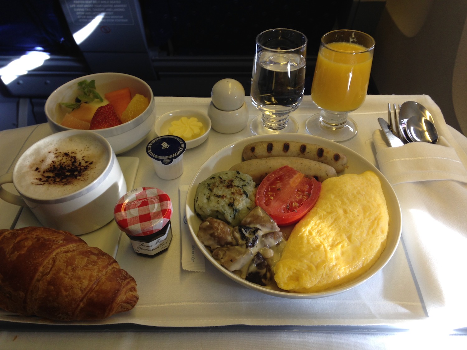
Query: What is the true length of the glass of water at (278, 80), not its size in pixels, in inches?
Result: Somewhere around 4 in.
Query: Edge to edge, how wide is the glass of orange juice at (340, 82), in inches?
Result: It measures about 2 in.
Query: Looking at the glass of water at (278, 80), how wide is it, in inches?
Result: It's about 2 in across.
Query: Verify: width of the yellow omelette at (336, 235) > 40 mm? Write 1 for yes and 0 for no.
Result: 1
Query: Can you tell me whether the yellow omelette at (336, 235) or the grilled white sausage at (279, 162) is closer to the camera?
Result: Looks like the yellow omelette.
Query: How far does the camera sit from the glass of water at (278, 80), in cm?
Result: That's 39 cm.
